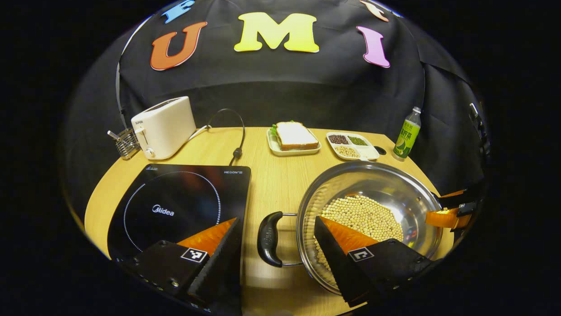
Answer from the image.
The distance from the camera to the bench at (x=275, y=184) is 28.8 cm.
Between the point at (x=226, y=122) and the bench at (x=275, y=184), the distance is 42.6 cm.
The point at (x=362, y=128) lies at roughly 63.0 cm from the camera.
